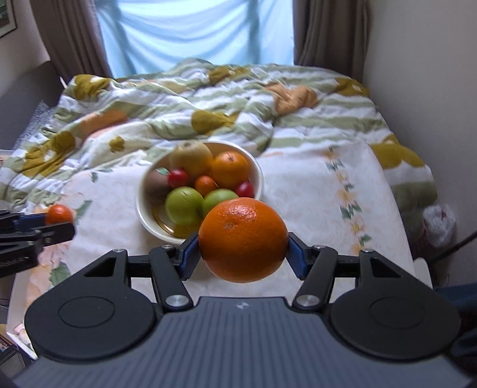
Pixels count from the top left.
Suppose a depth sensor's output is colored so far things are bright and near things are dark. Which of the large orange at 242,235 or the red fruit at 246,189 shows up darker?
the large orange
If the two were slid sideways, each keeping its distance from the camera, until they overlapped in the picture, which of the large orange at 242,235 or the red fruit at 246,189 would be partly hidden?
the red fruit
